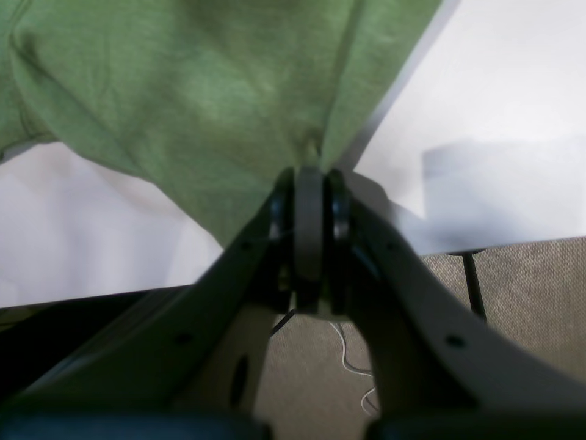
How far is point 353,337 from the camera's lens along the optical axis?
104.5 centimetres

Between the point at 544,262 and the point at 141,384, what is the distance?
96.4cm

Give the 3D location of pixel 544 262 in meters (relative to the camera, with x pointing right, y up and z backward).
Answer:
(0.615, -0.104, -0.770)

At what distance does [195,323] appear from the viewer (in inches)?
2.44

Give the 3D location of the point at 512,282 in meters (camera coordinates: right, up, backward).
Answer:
(0.565, -0.161, -0.817)

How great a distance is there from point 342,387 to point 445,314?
123.1 centimetres

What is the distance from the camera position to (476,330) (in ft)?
0.186

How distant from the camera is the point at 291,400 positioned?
1277mm

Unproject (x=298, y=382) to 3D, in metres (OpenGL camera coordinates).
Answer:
(0.022, -0.593, -1.223)

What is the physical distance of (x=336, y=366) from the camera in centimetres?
112.3

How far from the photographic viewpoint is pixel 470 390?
0.045m

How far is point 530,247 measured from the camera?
2.523ft

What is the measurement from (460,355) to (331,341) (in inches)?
43.61

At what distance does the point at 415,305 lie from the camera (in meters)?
0.063

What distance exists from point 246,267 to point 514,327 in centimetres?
103.6

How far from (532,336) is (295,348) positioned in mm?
722

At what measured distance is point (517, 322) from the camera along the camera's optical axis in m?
0.855
